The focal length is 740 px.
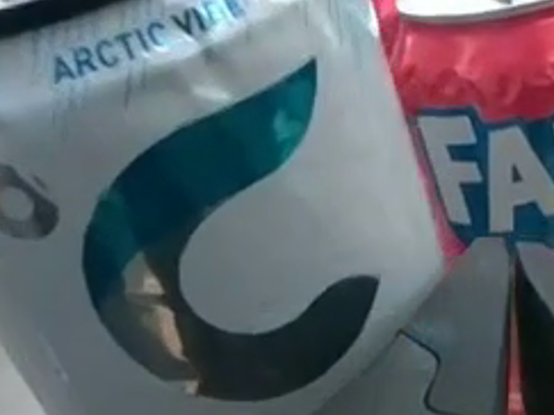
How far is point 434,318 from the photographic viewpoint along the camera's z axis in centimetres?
7.8

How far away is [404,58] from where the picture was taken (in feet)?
0.551

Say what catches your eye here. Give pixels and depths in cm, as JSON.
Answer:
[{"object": "red can", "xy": [539, 149], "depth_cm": 15.2}]

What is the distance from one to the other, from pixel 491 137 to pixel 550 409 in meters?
0.086

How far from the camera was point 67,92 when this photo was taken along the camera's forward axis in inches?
3.12

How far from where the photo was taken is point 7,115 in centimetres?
8.0

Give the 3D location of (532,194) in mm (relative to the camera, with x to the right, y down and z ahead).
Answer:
(57, -2, 158)

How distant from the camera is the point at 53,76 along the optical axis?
0.260ft

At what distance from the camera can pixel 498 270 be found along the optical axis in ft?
0.297

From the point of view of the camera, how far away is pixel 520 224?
0.535ft

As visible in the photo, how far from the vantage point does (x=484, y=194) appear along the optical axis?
0.164 metres

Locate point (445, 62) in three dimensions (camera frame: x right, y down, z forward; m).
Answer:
(0.036, -0.031, 0.156)
